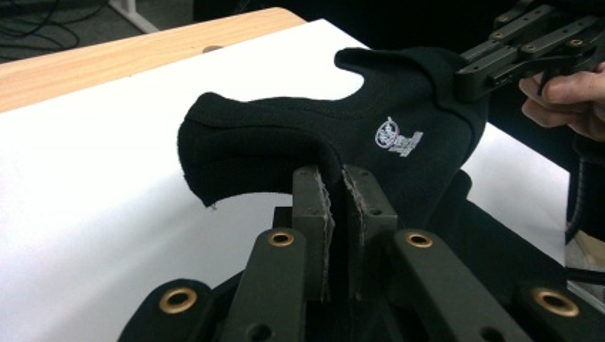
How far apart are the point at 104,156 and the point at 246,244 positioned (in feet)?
0.478

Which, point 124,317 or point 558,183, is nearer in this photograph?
point 124,317

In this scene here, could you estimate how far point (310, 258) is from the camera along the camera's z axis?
7.9cm

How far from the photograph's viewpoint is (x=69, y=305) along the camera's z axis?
19.1 cm

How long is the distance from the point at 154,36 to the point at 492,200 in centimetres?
50.9

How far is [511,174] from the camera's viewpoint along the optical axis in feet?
1.433

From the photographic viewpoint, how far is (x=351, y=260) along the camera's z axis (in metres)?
0.087

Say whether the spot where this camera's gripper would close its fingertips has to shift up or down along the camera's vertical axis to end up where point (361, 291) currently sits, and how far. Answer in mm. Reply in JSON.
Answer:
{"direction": "down", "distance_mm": 24}

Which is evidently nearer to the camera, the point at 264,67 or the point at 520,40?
the point at 520,40

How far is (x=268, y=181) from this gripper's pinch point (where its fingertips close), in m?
0.023

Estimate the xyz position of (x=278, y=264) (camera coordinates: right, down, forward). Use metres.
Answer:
(-0.005, 0.019, 0.062)

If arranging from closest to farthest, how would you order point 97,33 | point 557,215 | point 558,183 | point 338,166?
point 338,166 → point 557,215 → point 558,183 → point 97,33

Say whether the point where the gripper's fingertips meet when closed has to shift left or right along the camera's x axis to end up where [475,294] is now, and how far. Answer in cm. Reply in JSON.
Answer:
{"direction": "right", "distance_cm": 2.1}

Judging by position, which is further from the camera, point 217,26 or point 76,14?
point 76,14

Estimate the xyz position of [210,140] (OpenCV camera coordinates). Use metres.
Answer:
(-0.031, -0.010, 0.103)

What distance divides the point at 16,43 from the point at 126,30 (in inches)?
17.42

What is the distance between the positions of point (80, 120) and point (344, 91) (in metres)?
0.321

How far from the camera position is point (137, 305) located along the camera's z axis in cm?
20.1

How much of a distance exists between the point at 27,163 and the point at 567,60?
1.270 ft

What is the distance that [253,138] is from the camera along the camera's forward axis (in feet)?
0.335

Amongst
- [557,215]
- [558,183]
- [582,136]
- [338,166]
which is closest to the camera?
[338,166]

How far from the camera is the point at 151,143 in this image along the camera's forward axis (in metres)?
0.290

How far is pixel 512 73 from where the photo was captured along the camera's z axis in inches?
7.77

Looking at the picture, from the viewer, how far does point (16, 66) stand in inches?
12.94

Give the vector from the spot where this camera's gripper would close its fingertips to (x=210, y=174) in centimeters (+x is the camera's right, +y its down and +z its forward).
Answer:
(-4.4, -0.6, 0.2)

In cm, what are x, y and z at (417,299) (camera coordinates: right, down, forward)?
(2.1, 2.4, 5.7)

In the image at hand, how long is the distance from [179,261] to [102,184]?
9.3 cm
